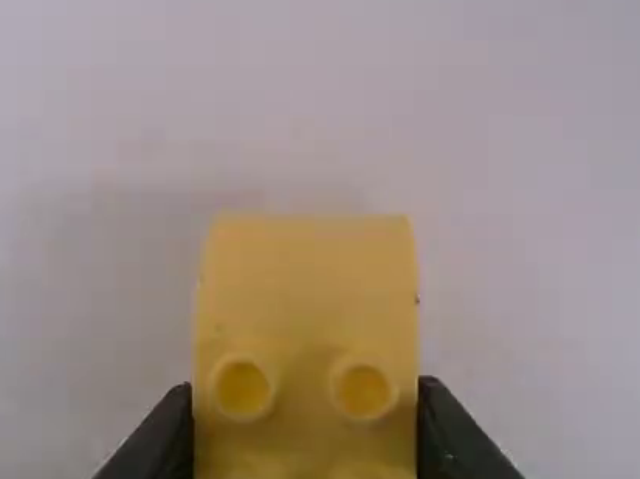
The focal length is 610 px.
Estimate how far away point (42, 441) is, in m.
0.125
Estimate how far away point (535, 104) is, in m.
0.136
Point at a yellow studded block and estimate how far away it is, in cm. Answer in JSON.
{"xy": [306, 332], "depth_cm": 8.4}
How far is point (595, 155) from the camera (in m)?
0.136
